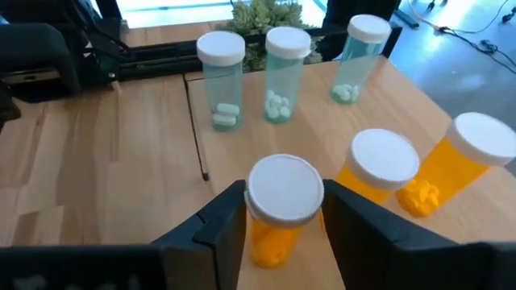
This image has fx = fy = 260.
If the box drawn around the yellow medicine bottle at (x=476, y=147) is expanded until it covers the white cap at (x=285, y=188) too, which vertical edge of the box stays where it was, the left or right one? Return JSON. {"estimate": "right"}
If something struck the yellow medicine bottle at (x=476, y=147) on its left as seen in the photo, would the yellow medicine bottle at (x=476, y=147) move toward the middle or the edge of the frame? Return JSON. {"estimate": "the edge"}
